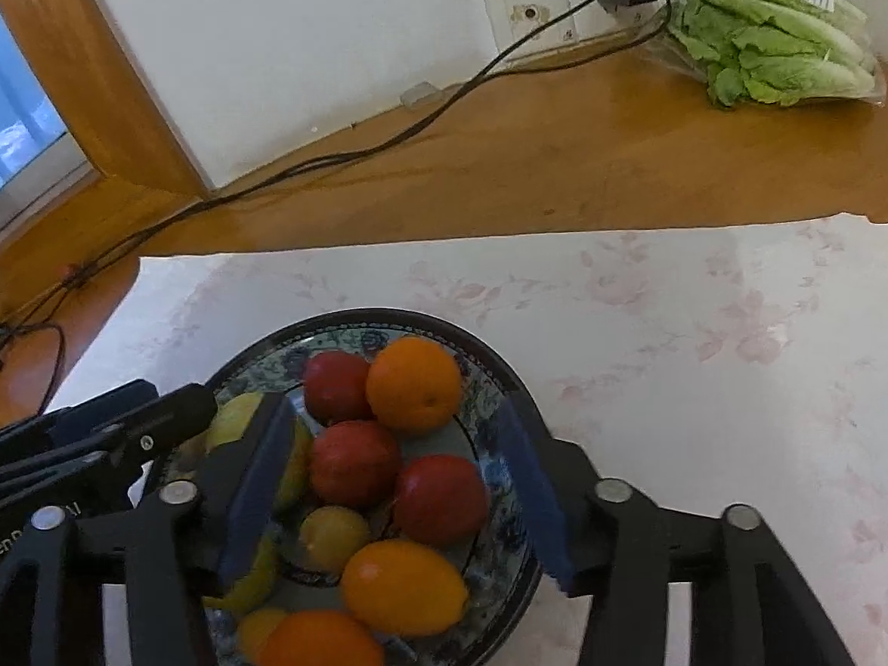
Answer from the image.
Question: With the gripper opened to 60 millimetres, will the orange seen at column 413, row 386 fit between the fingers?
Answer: yes

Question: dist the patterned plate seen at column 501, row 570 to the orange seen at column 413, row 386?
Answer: 68 millimetres

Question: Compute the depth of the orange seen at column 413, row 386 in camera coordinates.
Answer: 152 millimetres

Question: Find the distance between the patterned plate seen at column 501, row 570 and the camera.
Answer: 121 millimetres

